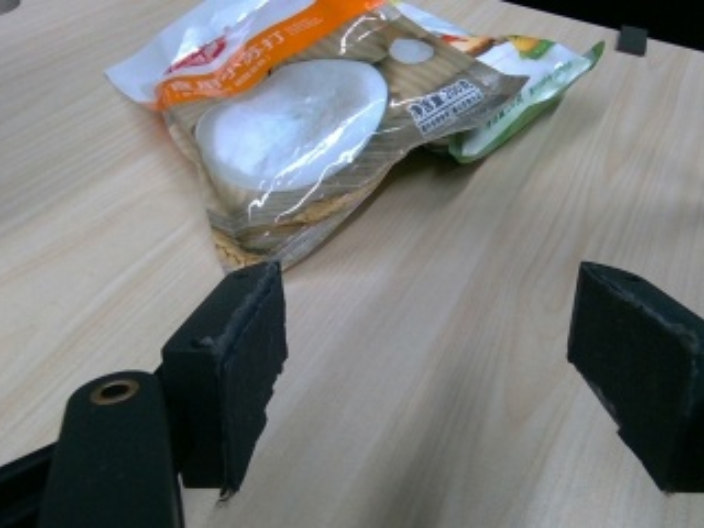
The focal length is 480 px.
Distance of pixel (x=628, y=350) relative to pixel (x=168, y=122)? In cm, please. 23.0
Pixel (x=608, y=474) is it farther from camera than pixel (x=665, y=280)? No
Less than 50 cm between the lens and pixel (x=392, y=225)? Yes
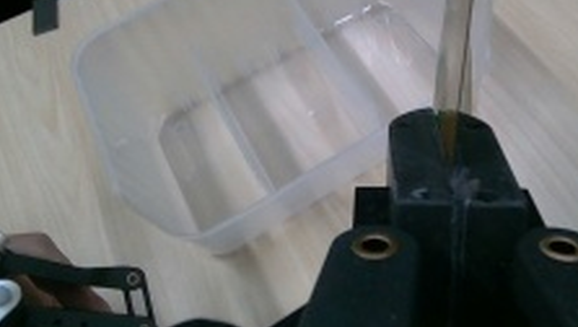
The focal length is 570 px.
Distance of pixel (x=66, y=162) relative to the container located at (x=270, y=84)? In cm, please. 15.8
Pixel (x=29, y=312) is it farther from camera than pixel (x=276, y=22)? No
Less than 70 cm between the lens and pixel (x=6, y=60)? Yes
